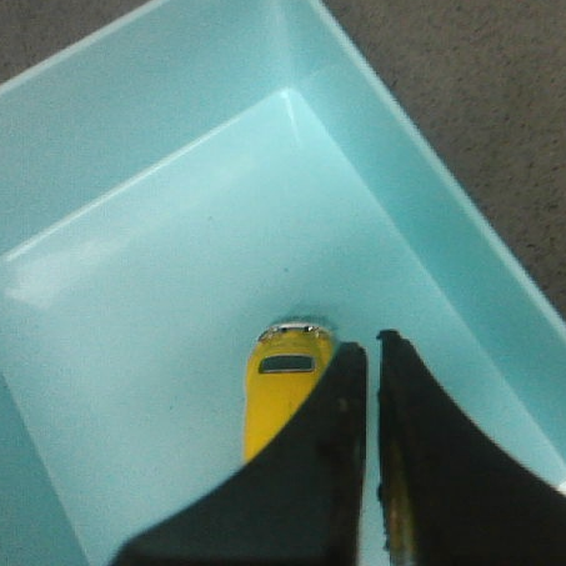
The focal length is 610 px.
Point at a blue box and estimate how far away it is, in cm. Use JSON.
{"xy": [208, 173], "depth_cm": 35.7}
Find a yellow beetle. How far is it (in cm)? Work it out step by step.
Location: (290, 356)
Opposite edges: (243, 437), (309, 322)
Span in pixels = sqrt((309 - 243)**2 + (437 - 322)**2) = 133 px
Actual span ~ 6.5 cm
Distance = focal length * actual span / span in pixels = 610 * 6.5 / 133 = 29.8 cm
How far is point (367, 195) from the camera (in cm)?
35.0
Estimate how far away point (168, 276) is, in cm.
33.9
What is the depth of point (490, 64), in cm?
38.7
